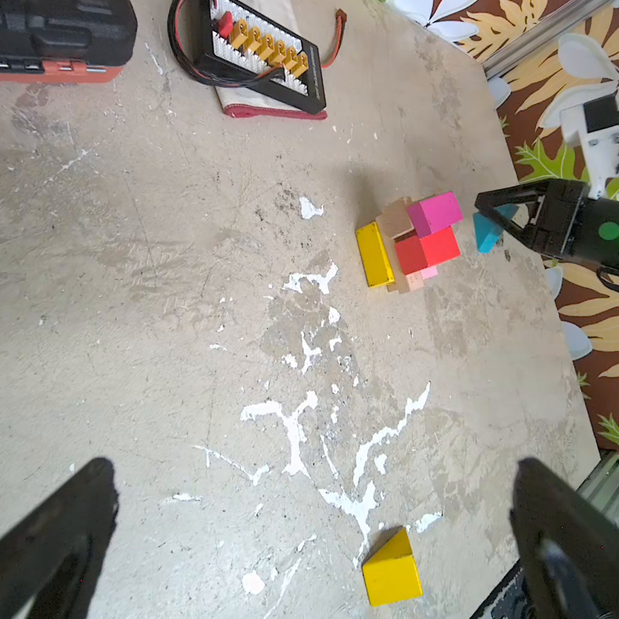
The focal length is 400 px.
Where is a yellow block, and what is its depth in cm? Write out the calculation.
Position in the image: (390, 570)
Endpoints: (363, 574), (414, 561)
Size in pixels = sqrt((414 - 363)^2 + (574 - 561)^2) = 53 px
Physical size ≈ 4.1 cm
Distance = focal length * physical size / size in pixels = 400 * 4.1 / 53 = 30.9 cm
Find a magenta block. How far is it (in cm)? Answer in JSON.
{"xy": [434, 212], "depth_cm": 36.3}
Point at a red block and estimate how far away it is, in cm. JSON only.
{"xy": [426, 252], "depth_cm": 36.5}
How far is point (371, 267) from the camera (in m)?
0.41
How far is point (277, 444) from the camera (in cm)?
30.0
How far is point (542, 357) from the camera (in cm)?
62.7
